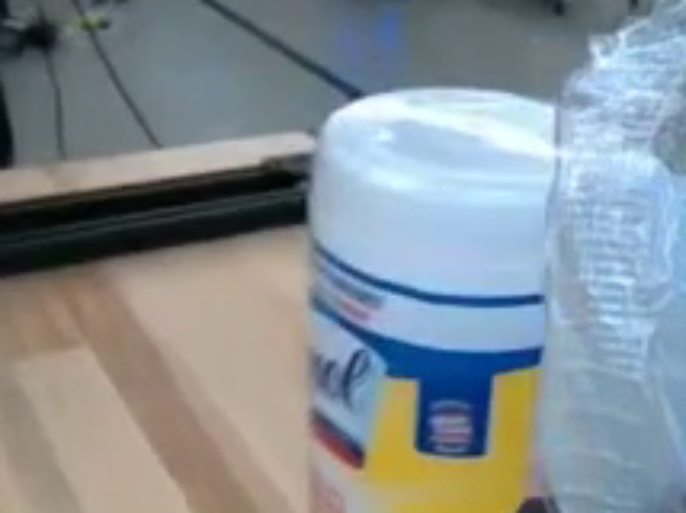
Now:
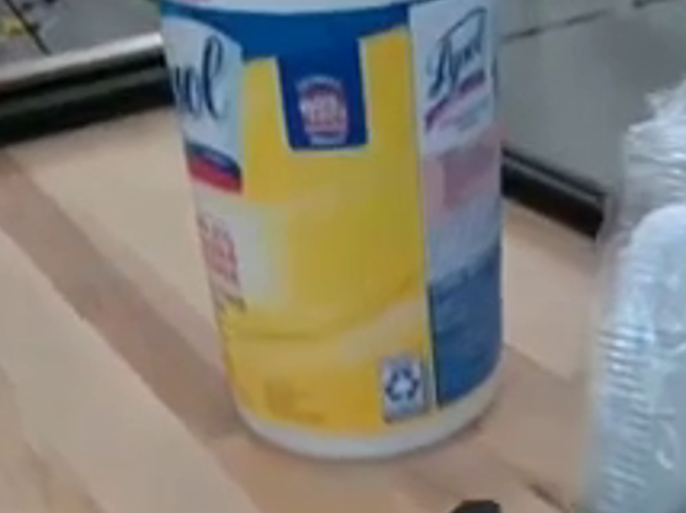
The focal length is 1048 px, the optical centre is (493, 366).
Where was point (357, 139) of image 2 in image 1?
[476, 451]
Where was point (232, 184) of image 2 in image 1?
[353, 461]
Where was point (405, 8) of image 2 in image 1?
[536, 353]
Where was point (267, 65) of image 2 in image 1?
[409, 384]
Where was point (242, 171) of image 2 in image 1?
[365, 455]
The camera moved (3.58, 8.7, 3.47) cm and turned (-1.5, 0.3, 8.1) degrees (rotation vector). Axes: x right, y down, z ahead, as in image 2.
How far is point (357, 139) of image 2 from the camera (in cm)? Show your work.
In image 1: (476, 451)
Lens distortion: small
With the camera's turn undone = (476, 451) rotated by (1.5, -0.3, -8.1) degrees = (481, 425)
Shift in y = 425 - 139 = 286 px
Pixels from centre = 425 - 366 = 59 px
Depth = (focal length · move down - pixels from centre · move ahead) / shift = (1048 · 8.7 - 59 · 3.47) / 286 = (9117.6 - 204.73) / 286 = 8912.87 / 286 = 31.2 cm
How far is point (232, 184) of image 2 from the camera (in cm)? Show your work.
In image 1: (353, 461)
Lens distortion: small
With the camera's turn undone = (353, 461) rotated by (1.5, -0.3, -8.1) degrees = (361, 453)
Shift in y = 453 - 184 = 269 px
Pixels from centre = 453 - 366 = 87 px
Depth = (focal length · move down - pixels from centre · move ahead) / shift = (1048 · 8.7 - 87 · 3.47) / 269 = (9117.6 - 301.89) / 269 = 8815.71 / 269 = 32.8 cm
